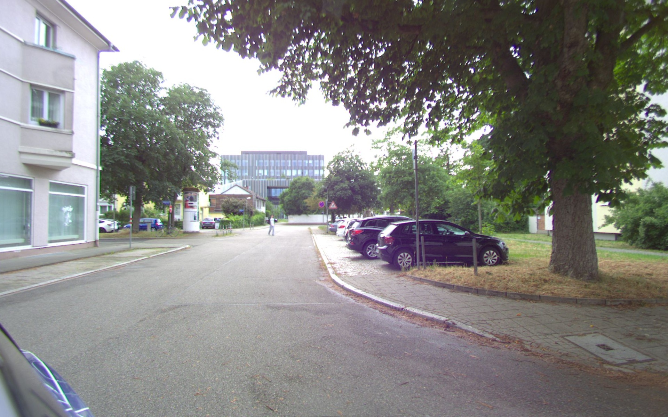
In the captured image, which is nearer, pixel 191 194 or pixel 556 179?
pixel 556 179

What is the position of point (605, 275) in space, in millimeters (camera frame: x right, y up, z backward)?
(5211, -1249, -6527)

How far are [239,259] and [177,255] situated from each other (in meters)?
3.62

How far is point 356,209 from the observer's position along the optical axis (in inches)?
1763

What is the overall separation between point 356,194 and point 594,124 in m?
28.6

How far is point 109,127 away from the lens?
24044mm

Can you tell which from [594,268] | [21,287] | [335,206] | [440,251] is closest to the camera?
[594,268]

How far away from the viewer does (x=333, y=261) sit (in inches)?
516

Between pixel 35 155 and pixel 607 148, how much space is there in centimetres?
1723

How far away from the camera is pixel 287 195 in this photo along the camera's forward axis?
7483 centimetres

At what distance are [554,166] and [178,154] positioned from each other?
30.4m

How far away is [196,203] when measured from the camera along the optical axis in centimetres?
3168

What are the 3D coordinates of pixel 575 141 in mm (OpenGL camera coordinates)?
(4112, 1063, -5774)

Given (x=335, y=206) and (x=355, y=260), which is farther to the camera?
(x=335, y=206)

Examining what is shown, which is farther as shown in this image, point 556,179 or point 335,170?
point 335,170

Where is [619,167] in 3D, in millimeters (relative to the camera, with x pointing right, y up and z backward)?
(4802, 644, -5733)

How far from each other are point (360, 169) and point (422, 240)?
25598 millimetres

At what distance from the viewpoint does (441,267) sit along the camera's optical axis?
30.6ft

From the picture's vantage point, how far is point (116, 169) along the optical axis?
24674mm

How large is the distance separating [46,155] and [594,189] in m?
17.0

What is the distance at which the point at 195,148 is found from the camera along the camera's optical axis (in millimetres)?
28529

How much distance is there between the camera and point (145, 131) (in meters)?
24.7

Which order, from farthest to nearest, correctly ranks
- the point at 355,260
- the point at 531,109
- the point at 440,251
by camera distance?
the point at 355,260
the point at 440,251
the point at 531,109
